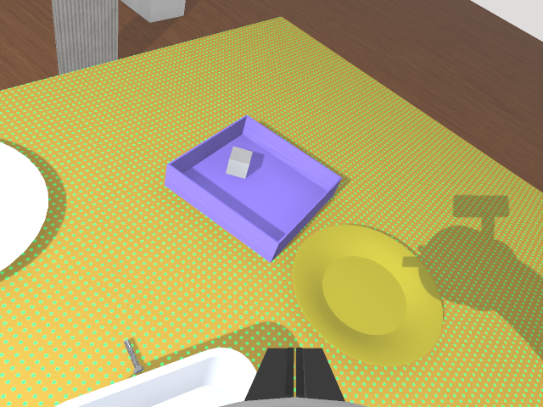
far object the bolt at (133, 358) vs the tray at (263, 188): the tray
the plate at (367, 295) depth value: 0.533 m
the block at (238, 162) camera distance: 0.597 m
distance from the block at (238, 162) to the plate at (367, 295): 0.237 m
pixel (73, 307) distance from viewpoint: 0.444 m
